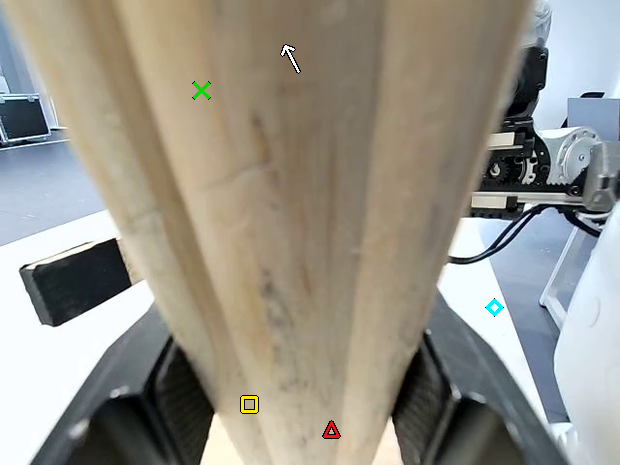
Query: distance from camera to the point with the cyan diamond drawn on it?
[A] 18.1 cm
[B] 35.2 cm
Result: [B] 35.2 cm
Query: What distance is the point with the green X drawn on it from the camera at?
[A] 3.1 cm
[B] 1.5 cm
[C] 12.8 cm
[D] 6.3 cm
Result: [A] 3.1 cm
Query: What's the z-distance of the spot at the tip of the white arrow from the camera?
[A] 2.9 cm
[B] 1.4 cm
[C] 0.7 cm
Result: [A] 2.9 cm
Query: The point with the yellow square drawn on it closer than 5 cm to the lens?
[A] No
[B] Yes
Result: [A] No
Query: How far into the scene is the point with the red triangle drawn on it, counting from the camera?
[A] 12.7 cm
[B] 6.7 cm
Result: [B] 6.7 cm
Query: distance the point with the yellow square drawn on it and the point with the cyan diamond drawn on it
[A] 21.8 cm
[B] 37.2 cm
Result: [B] 37.2 cm
